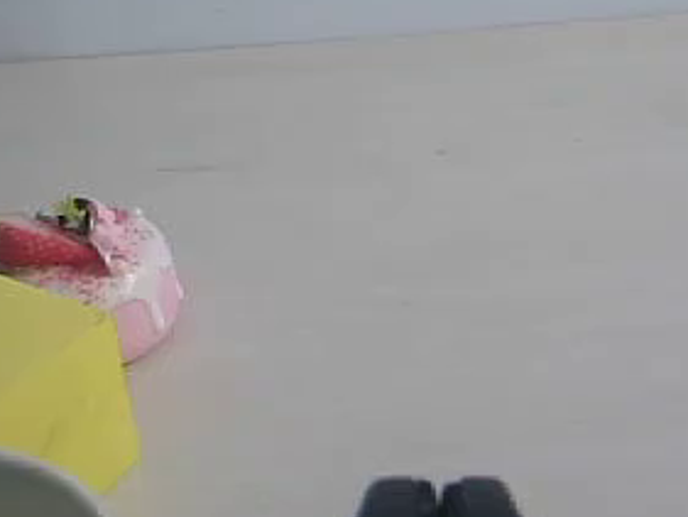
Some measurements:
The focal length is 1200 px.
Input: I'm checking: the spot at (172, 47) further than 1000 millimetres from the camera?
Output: no
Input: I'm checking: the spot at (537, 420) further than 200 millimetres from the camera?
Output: yes
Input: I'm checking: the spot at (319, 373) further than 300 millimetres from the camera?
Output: yes
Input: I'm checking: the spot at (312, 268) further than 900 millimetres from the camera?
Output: no
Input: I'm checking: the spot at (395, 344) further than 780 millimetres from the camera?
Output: no
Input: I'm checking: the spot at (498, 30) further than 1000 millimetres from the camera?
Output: no
